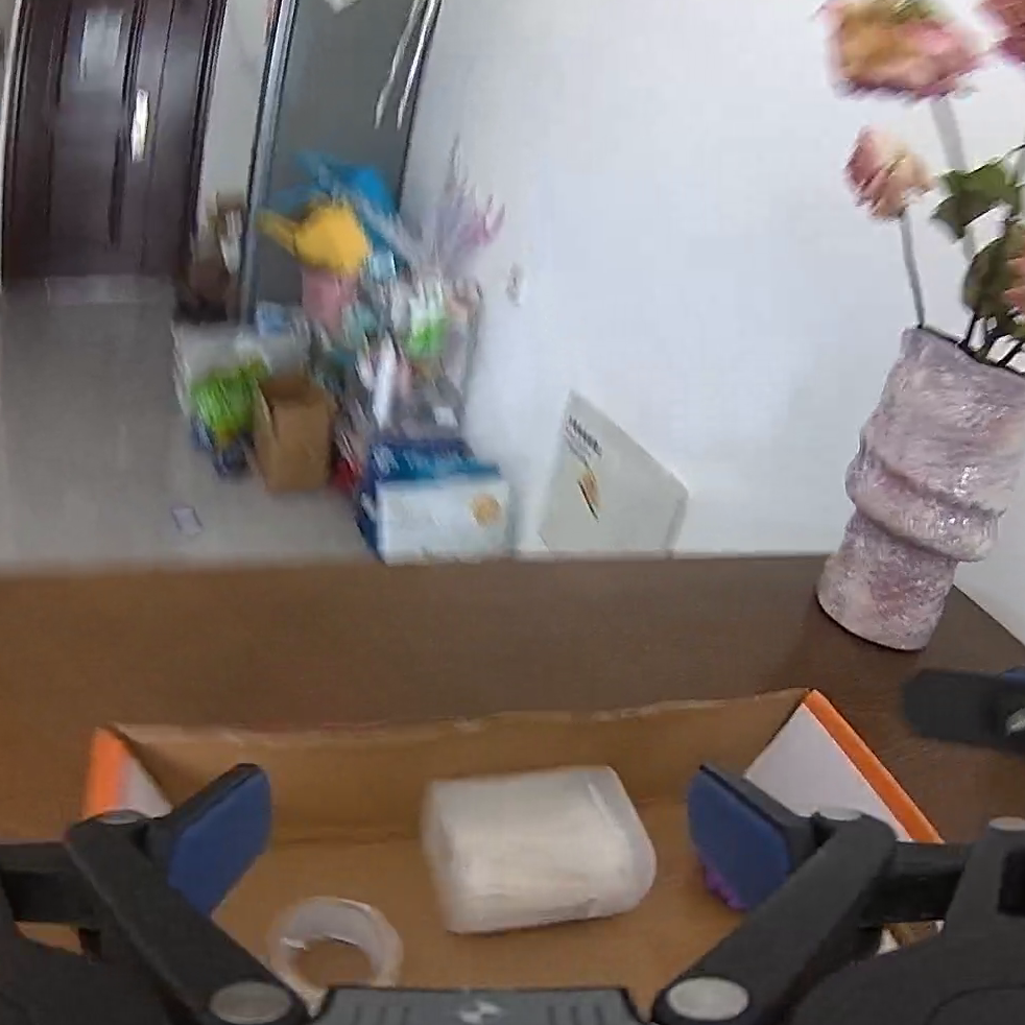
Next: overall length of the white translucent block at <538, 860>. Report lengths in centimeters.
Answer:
9.2 cm.
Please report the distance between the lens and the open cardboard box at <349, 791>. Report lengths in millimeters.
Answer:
313 mm.
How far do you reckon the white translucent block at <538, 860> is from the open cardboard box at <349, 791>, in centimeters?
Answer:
8.2 cm.
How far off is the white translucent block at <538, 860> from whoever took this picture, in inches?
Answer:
11.7 in.
